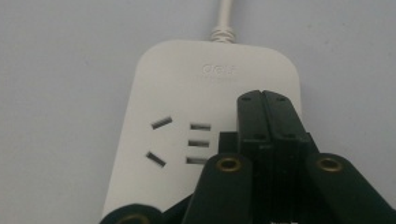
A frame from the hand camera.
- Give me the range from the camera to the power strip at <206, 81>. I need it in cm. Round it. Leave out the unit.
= 13
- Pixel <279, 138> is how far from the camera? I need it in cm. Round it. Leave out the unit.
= 7
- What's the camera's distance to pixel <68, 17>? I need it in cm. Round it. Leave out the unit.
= 17
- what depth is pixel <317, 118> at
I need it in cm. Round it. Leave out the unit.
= 15
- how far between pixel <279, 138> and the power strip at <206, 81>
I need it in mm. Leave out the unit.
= 58
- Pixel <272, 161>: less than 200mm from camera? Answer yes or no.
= Yes
